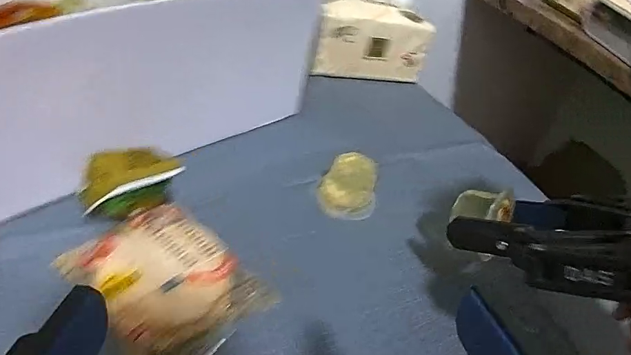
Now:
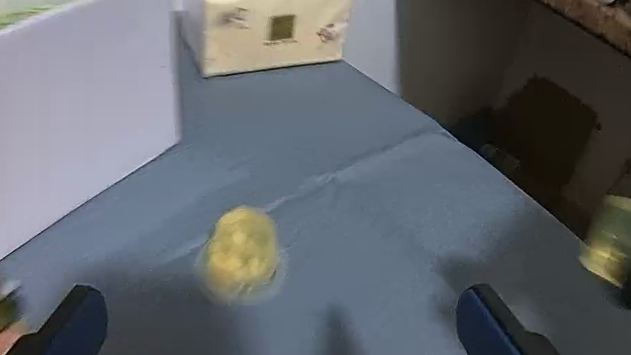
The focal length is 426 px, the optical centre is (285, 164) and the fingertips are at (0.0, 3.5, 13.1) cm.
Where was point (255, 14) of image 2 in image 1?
[360, 32]
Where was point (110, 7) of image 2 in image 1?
[270, 0]
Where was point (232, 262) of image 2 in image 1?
[341, 189]
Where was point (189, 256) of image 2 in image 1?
[305, 185]
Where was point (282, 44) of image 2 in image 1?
[375, 60]
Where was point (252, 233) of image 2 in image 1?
[360, 171]
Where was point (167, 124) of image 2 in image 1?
[292, 97]
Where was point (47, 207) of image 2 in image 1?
[198, 133]
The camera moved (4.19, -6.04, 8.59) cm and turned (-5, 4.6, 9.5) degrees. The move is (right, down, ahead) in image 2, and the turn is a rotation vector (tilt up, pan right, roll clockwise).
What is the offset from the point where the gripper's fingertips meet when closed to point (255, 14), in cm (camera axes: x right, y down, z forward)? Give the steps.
Same point in image 1: (360, 32)
Lens distortion: too large to triangulate
Depth by eye ≈ 32.3 cm
Right of the camera ≈ -2.3 cm
Down from the camera ≈ -12.0 cm
From the fingertips = (right, down, depth) - fingertips = (-2.3, -12.0, 32.3) - (0.0, 3.5, 13.1) = (-2.3, -15.5, 19.2) cm
Between the fingers? no
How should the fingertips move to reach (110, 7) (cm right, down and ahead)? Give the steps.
Same point in image 1: (270, 0)
Lens distortion: too large to triangulate
Depth by eye ≈ 18.4 cm
Right of the camera ≈ -8.5 cm
Down from the camera ≈ -7.7 cm
From the fingertips = (right, down, depth) - fingertips = (-8.5, -7.7, 18.4) - (0.0, 3.5, 13.1) = (-8.5, -11.2, 5.3) cm
Between the fingers? no
